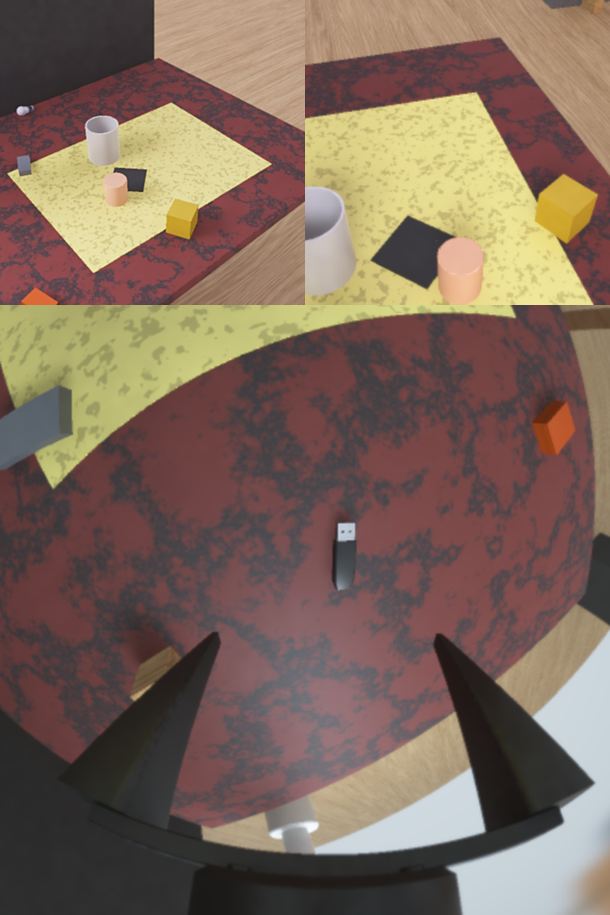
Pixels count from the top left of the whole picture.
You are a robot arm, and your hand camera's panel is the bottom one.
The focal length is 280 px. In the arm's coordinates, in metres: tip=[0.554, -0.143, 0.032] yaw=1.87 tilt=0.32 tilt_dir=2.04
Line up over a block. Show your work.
Block: pixel (554, 426)
Going straight down, the gripper lands at: (289, 569)
Error right in the picture ~ 0.244 m
Error up in the picture ~ 0.136 m
Picture right, in the arm's axes = (cos(yaw), sin(yaw)) = (cos(1.87), sin(1.87)) = (-0.295, 0.956)
Picture up, in the arm's axes = (-sin(yaw), cos(yaw)) = (-0.956, -0.295)
Move = error right * picture right + error up * picture up = 0.244 * (-0.295, 0.956) + 0.136 * (-0.956, -0.295) = (-0.202, 0.193) m
Goal = tip + move = (0.554, -0.143) + (-0.202, 0.193) = (0.352, 0.050) m
Distance to move = sqrt((-0.202)**2 + 0.193**2) = 0.279 m
Lined up before moving (within 0.02 m)? 0.279 >= 0.02, so no
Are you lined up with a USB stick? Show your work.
USB stick: pixel (344, 554)
Going straight down, the gripper lands at: (289, 569)
Error right in the picture ~ 0.035 m
Error up in the picture ~ 0.009 m
Picture right, in the arm's axes = (cos(yaw), sin(yaw)) = (cos(1.87), sin(1.87)) = (-0.295, 0.956)
Picture up, in the arm's axes = (-sin(yaw), cos(yaw)) = (-0.956, -0.295)
Move = error right * picture right + error up * picture up = 0.035 * (-0.295, 0.956) + 0.009 * (-0.956, -0.295) = (-0.019, 0.031) m
Goal = tip + move = (0.554, -0.143) + (-0.019, 0.031) = (0.535, -0.112) m
Distance to move = sqrt((-0.019)**2 + 0.031**2) = 0.036 m
Lined up (within 0.02 m)? 0.036 >= 0.02, so no
